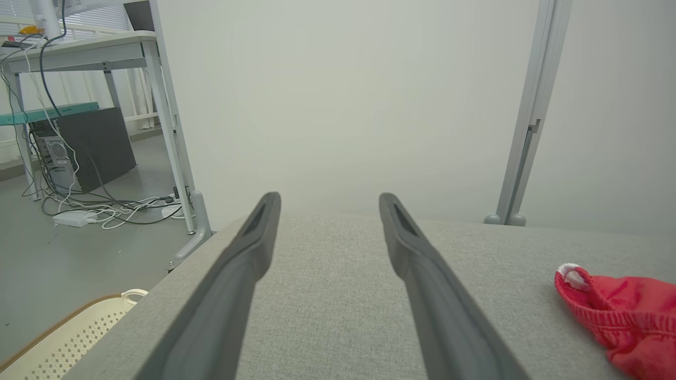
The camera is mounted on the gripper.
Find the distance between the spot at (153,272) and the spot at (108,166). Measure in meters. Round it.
Around 1.19 meters
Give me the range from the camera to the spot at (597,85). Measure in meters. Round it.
Around 0.55 meters
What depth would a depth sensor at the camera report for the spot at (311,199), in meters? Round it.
Around 0.80 meters
